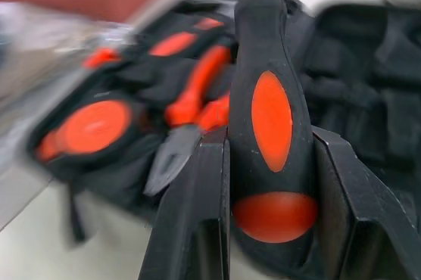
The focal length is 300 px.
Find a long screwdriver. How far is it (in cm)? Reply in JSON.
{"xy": [270, 130], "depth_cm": 7.7}
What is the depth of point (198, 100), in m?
0.198
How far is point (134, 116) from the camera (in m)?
0.189
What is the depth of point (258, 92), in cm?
8.4
